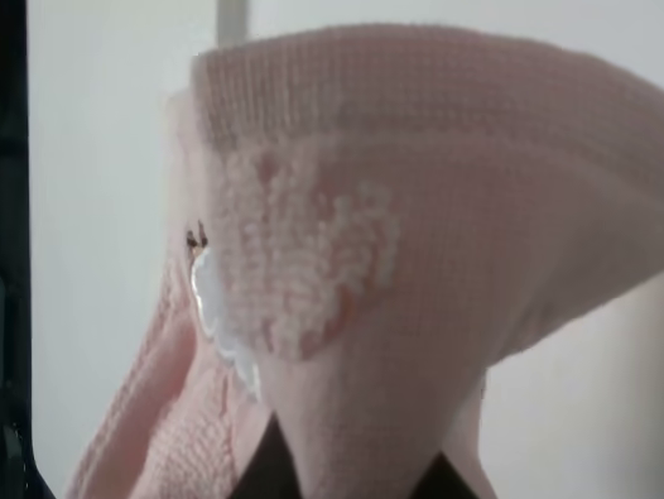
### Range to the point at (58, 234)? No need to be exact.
62 cm

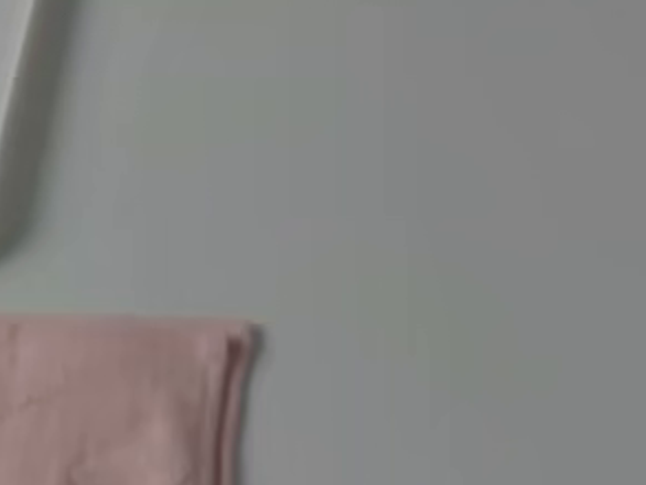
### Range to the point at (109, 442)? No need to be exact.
44 cm

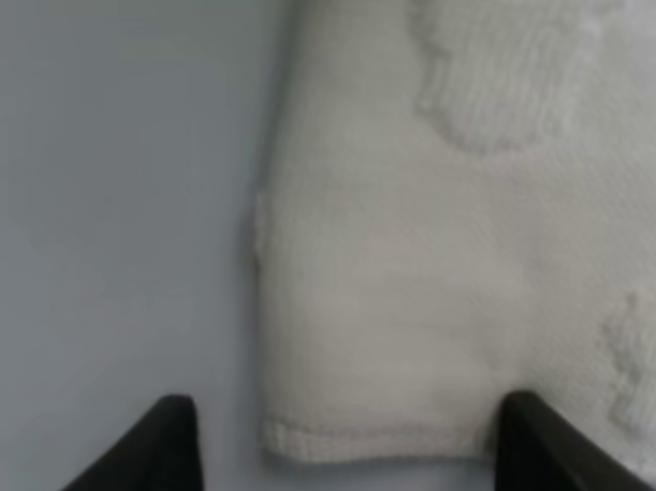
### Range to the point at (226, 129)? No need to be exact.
10 cm

